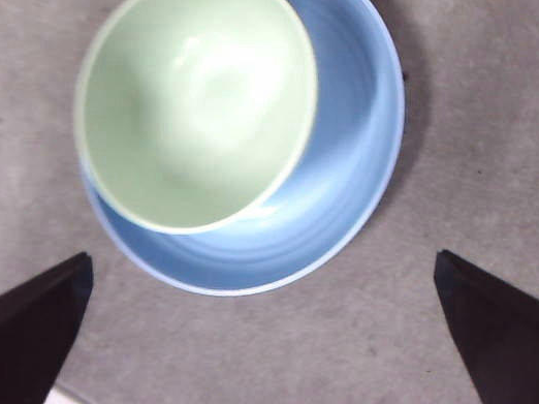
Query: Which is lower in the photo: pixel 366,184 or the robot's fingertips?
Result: the robot's fingertips
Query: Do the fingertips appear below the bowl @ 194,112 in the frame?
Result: yes
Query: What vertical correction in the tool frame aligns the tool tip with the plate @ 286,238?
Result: down 7.0 cm
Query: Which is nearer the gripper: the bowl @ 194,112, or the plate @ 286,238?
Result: the plate
